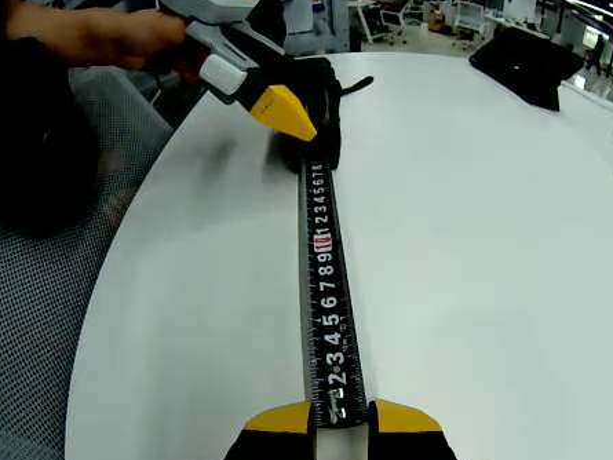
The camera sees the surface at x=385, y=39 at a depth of 325cm.
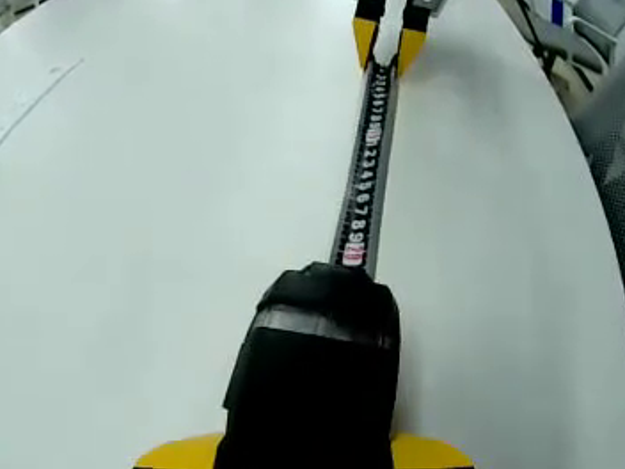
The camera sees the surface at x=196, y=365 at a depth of 17cm.
